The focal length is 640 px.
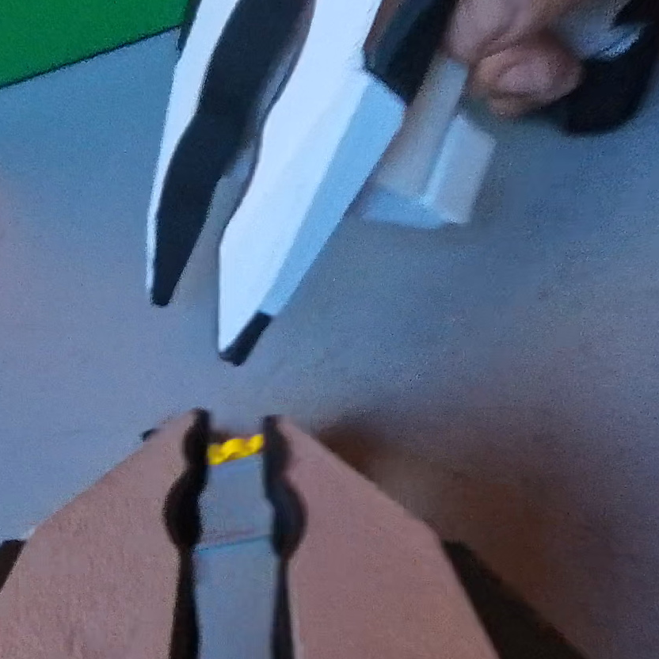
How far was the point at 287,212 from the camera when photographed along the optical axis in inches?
5.69

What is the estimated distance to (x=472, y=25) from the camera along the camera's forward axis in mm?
159

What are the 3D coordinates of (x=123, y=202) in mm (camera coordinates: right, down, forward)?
(-75, -41, 231)

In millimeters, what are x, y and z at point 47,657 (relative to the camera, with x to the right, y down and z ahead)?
(-34, 39, 65)

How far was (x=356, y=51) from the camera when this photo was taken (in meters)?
0.14

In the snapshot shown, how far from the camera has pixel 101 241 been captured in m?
0.22

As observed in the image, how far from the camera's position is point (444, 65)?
163mm

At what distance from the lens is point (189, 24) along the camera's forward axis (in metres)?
0.19

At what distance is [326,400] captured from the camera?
0.19 m

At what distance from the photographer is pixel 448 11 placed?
0.465 feet

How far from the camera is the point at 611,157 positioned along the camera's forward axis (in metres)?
0.23
